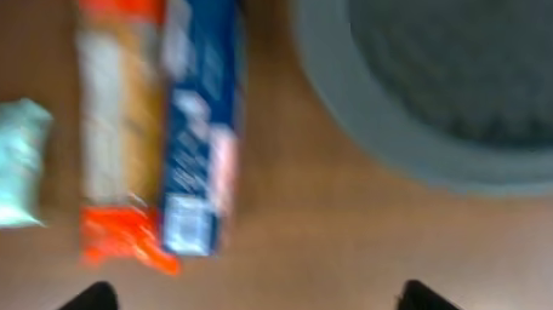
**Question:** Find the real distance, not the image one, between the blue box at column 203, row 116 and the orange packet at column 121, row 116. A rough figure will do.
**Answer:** 9 centimetres.

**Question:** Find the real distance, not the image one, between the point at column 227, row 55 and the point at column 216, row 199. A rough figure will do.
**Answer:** 13 centimetres.

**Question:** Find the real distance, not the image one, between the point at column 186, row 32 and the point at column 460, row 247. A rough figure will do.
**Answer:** 34 centimetres.

